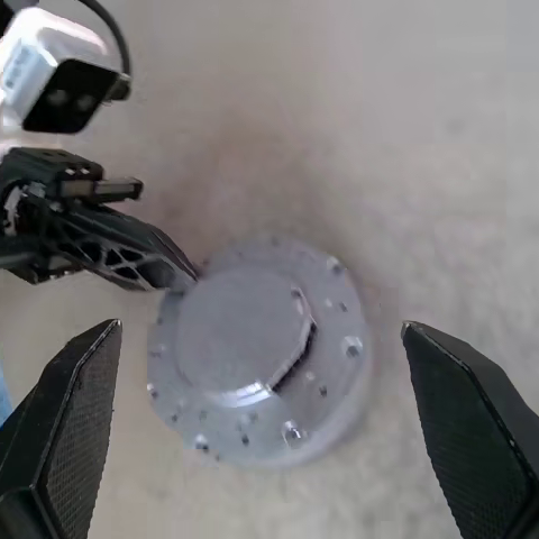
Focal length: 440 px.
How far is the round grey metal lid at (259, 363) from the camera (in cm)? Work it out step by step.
True span ≈ 8.9 cm
Edges: (254, 464), (266, 237)
Apparent span = √((266 - 254)² + (464 - 237)²) = 227 px
Distance from the camera = focal length · true span / apparent span = 440 · 8.9 / 227 = 17.3 cm
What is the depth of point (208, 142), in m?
0.314
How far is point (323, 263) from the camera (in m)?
0.176
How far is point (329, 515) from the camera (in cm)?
16.6
